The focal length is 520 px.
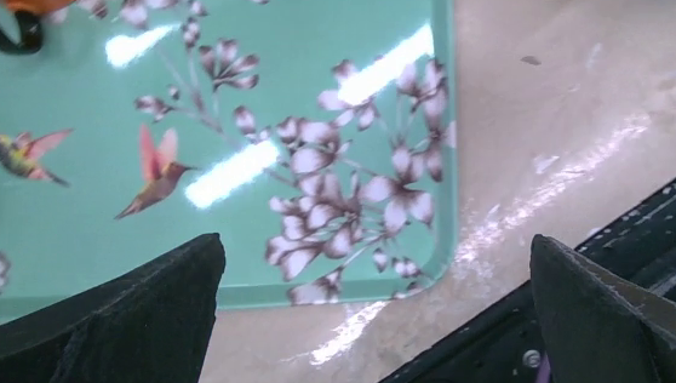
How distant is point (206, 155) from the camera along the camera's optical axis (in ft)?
1.24

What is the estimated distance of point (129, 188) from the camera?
0.38 meters

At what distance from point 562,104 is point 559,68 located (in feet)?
0.09

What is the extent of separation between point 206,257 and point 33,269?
0.997ft

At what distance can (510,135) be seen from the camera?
378mm

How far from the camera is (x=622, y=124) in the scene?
376 mm

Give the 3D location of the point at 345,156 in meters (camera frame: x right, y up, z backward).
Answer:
(0.007, 0.025, -0.376)

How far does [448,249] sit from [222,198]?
0.16m

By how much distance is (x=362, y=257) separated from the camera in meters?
0.38

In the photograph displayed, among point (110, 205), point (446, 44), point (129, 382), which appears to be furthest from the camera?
point (110, 205)

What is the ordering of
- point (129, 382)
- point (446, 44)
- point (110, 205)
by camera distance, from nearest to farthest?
point (129, 382) < point (446, 44) < point (110, 205)

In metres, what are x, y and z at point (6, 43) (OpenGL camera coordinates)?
(-0.195, 0.089, -0.328)

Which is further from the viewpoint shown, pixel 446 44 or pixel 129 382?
pixel 446 44

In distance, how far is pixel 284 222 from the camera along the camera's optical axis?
381 mm

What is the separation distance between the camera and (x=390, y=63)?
370 millimetres

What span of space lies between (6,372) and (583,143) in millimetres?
387

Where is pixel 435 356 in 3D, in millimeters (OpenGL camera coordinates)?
(74, -124, -391)

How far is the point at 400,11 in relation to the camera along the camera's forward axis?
0.37 meters

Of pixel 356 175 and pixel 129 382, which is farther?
pixel 356 175

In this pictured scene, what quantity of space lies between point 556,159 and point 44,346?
36.7cm

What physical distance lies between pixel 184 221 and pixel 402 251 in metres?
0.16

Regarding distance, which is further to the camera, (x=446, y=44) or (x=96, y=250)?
(x=96, y=250)

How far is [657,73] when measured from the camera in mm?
373
